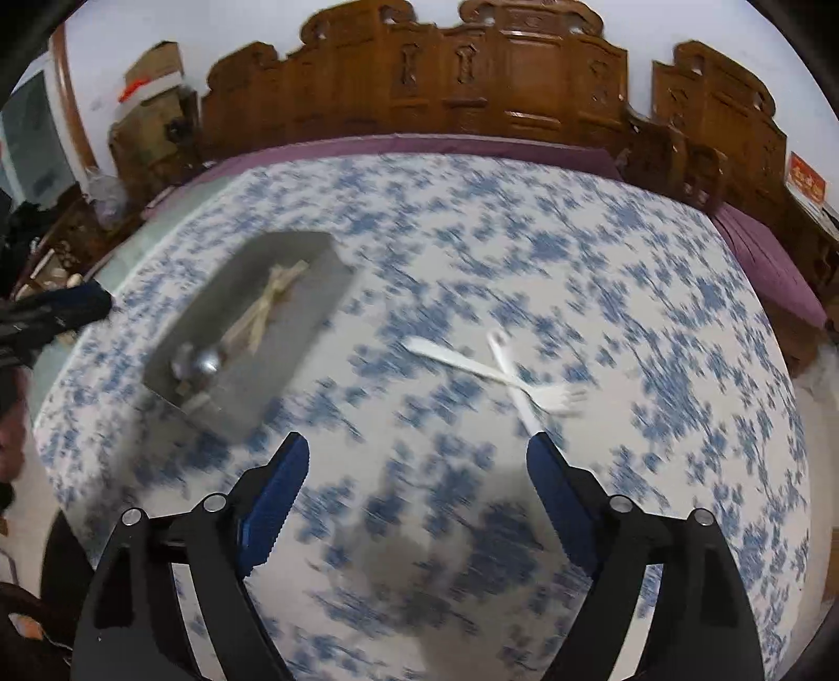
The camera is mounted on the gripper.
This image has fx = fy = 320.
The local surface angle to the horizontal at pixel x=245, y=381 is 90°.
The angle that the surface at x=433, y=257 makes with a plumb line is 90°.
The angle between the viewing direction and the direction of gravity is 39°.
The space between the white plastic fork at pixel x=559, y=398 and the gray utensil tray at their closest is 0.077m.
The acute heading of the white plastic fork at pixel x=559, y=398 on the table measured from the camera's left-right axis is 24°.
